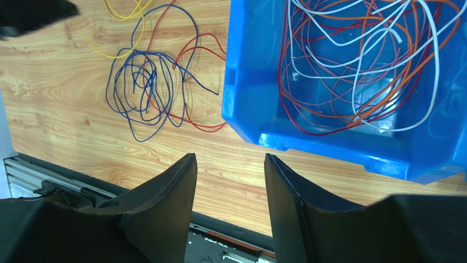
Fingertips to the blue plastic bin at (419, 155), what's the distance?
~14.0 centimeters
